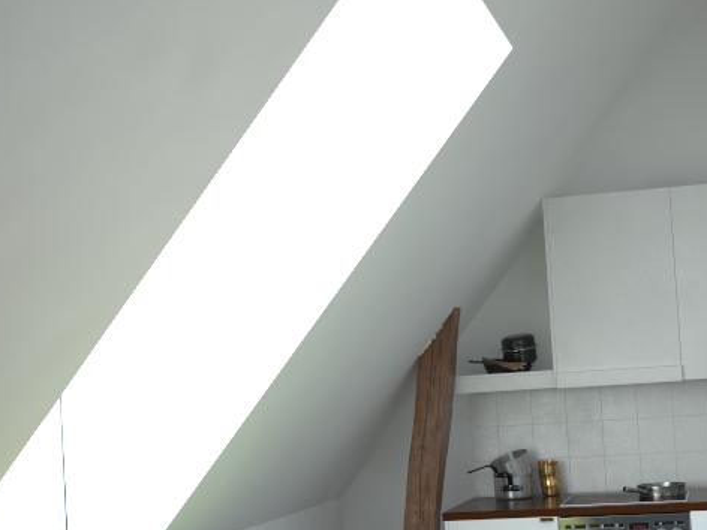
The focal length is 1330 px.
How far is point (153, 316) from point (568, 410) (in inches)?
108

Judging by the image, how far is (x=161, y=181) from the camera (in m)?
2.86

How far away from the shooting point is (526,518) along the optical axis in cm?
594

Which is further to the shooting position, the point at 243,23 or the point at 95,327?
the point at 95,327

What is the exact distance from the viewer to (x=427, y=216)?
4.81 m

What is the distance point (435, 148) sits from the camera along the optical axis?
4.41 m

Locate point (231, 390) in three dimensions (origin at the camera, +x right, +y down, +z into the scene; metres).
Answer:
(-0.41, 0.43, 4.54)

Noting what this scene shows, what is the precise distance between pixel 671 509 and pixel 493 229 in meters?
1.47

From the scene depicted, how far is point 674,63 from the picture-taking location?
21.8ft

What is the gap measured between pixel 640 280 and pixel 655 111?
3.28 feet

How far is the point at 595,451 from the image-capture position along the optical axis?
661 cm

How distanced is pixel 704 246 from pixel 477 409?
1471 millimetres

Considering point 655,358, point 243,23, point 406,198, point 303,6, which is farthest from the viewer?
point 655,358

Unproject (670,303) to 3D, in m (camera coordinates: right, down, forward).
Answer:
(1.48, 0.18, 6.12)

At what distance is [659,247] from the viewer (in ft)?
20.2

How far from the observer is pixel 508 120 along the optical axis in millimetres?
4899

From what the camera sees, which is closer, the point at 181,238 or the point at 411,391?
the point at 181,238

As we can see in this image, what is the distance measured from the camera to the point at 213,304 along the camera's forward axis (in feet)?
15.0

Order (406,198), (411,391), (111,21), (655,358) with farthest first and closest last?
1. (411,391)
2. (655,358)
3. (406,198)
4. (111,21)

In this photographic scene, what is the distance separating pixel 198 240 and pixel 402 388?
210cm

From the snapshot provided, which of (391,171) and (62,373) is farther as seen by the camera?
(391,171)

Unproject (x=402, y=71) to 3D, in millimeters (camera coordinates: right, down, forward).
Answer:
(164, -645, 4459)

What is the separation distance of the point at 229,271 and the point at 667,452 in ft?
9.59
